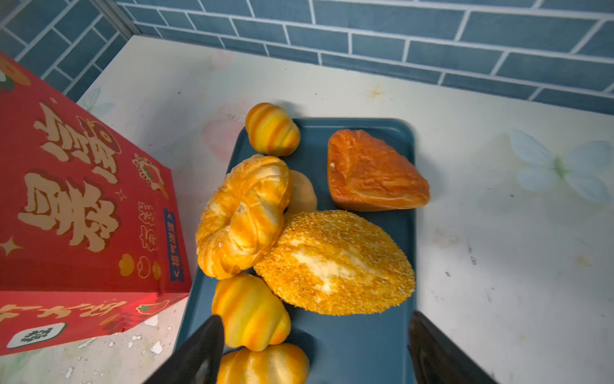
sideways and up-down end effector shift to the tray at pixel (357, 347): Right by 50 mm / down by 151 mm.
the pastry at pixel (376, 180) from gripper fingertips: 187 mm.
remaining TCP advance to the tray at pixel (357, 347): 81 mm.
